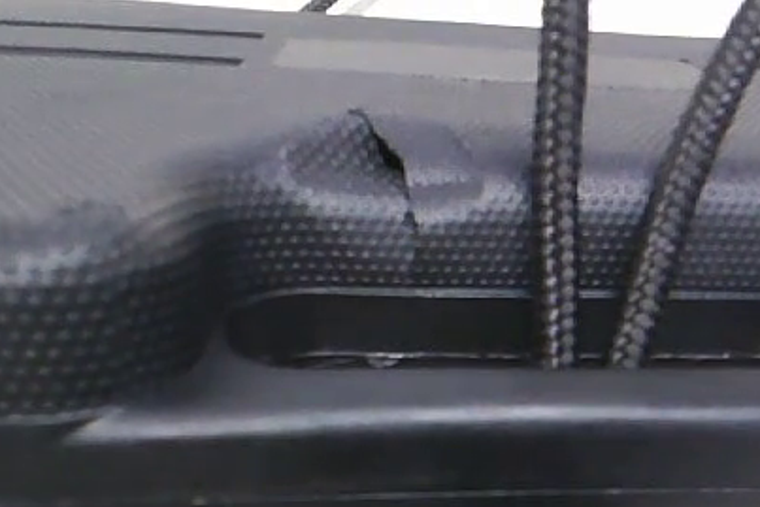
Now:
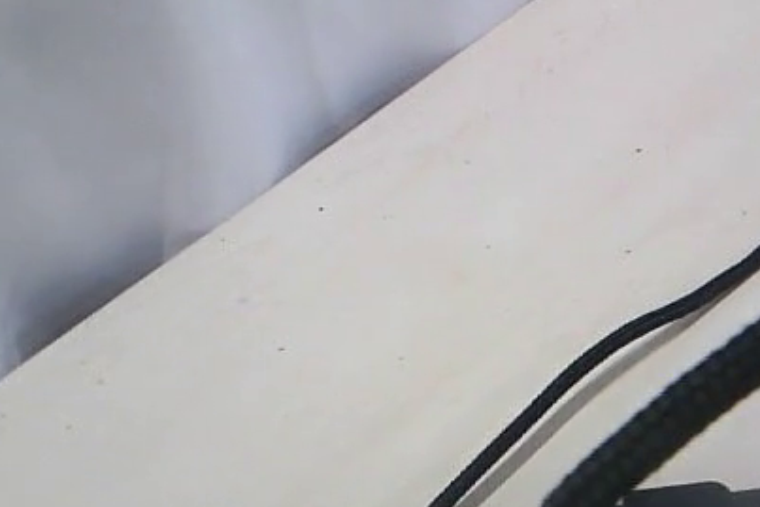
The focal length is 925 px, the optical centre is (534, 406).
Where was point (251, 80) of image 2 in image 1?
out of view
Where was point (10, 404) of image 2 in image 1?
out of view
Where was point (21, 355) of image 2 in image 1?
out of view
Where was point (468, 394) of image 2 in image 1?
out of view
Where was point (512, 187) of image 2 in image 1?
out of view
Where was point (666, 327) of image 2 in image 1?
out of view
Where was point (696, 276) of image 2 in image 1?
out of view
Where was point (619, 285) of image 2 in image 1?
out of view
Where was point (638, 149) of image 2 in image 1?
out of view
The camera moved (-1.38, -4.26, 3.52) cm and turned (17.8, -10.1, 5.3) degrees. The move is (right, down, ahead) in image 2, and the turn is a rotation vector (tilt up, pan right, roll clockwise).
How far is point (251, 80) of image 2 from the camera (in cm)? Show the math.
In image 1: out of view, so can't triangulate
Depth by eye ≈ 41.1 cm
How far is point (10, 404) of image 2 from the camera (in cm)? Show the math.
In image 1: out of view, so can't triangulate
Depth by eye ≈ 36.9 cm
